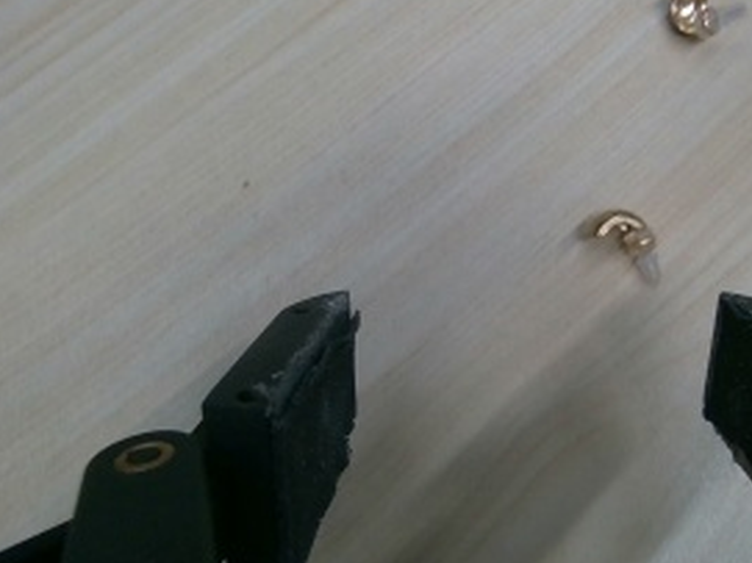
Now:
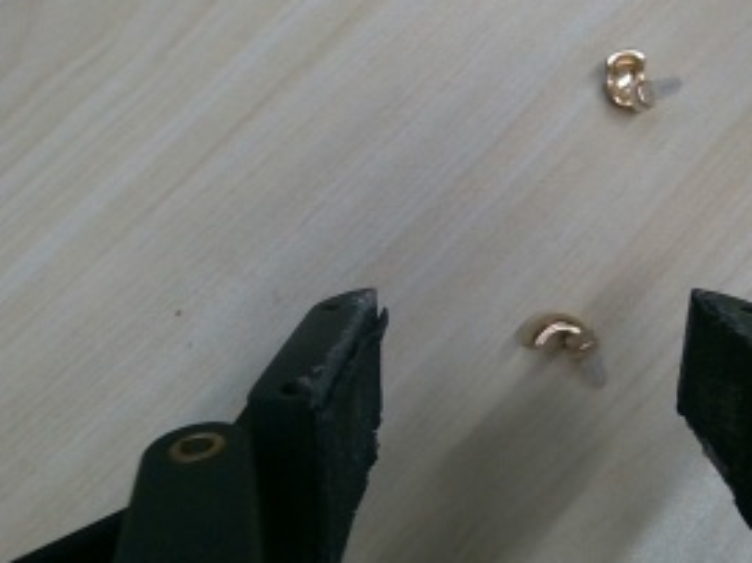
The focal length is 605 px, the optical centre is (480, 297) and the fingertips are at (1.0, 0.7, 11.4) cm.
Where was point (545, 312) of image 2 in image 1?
[606, 209]
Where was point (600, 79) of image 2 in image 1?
[664, 7]
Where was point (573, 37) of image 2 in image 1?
out of view
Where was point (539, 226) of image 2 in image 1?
[602, 135]
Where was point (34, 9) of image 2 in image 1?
out of view
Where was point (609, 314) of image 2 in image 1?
[665, 220]
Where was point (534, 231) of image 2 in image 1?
[596, 139]
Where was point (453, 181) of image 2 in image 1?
[518, 89]
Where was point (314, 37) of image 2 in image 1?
out of view
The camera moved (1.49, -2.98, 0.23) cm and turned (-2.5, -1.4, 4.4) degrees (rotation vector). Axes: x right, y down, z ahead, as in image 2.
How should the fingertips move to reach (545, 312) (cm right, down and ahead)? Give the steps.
In image 1: (606, 209)
Lens distortion: small
Without the rotation = (606, 209) rotated by (2.5, 1.4, -4.4) degrees = (614, 171)
Shift in y = 171 - 312 = -141 px
Pixels from centre = 171 - 297 = -126 px
Depth = (focal length · move down - pixels from centre · move ahead) / shift = (605 · (-2.98) - (-126) · 0.23) / (-141) = (-1802.9 - (-28.98)) / (-141) = -1773.92 / (-141) = 12.6 cm
Right of the camera = (x - centre x) · depth / focal length = (545 - 480) · 12.6 / 605 = 1.4 cm
Down from the camera = (y - centre y) · depth / focal length = (312 - 297) · 12.6 / 605 = 0.3 cm
From the fingertips = (right, down, depth) - fingertips = (1.4, 0.3, 12.6) - (1.0, 0.7, 11.4) = (0.4, -0.4, 1.2) cm
Between the fingers? maybe
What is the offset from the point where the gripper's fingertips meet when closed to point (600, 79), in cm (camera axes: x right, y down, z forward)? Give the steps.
In image 1: (664, 7)
Lens distortion: small
Without the rotation = (664, 7) rotated by (2.5, 1.4, -4.4) degrees = (660, -43)
Shift in y = -43 - 79 = -122 px
Pixels from centre = -43 - 297 = -340 px
Depth = (focal length · move down - pixels from centre · move ahead) / shift = (605 · (-2.98) - (-340) · 0.23) / (-122) = (-1802.9 - (-78.2)) / (-122) = -1724.7 / (-122) = 14.1 cm
Right of the camera = (x - centre x) · depth / focal length = (600 - 480) · 14.1 / 605 = 2.8 cm
Down from the camera = (y - centre y) · depth / focal length = (79 - 297) · 14.1 / 605 = -5.1 cm
From the fingertips = (right, down, depth) - fingertips = (2.8, -5.1, 14.1) - (1.0, 0.7, 11.4) = (1.8, -5.8, 2.7) cm
Between the fingers? no
